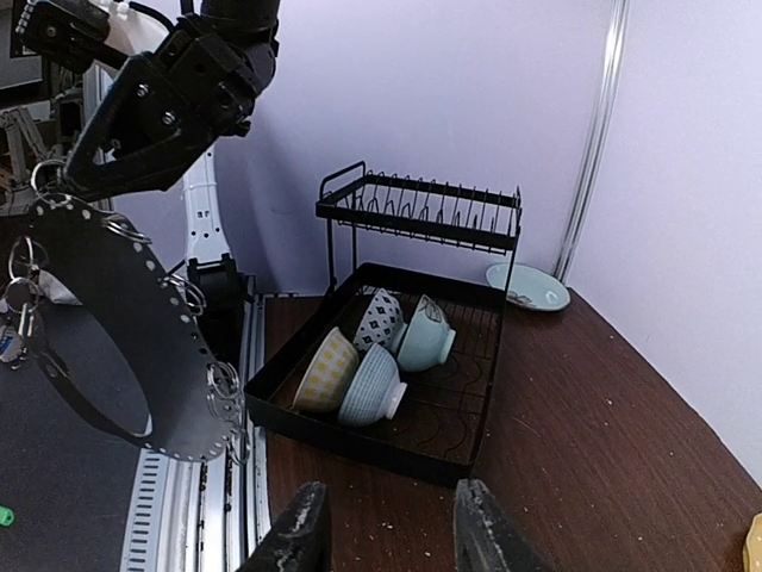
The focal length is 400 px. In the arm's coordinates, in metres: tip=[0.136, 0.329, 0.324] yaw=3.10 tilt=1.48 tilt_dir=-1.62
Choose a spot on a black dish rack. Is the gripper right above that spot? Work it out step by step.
Black dish rack: pixel (400, 449)
Spot straight below the gripper: below the picture
Gap right in the picture ≈ 0.041 m
Gap up in the picture ≈ 0.216 m
Picture right, in the arm's axes = (cos(yaw), sin(yaw)) = (cos(3.10), sin(3.10)) = (-0.999, 0.042)
Picture up, in the arm's axes = (-sin(yaw), cos(yaw)) = (-0.042, -0.999)
Move = gap right × picture right + gap up × picture up = 0.041 × (-0.999, 0.042) + 0.216 × (-0.042, -0.999) = (-0.050, -0.214) m
Goal = tip + move = (0.136, 0.329) + (-0.050, -0.214) = (0.086, 0.115) m
Distance to move = √((-0.050)² + (-0.214)²) = 0.220 m
Lined up (within 0.02 m)? 0.220 ≥ 0.02, so no
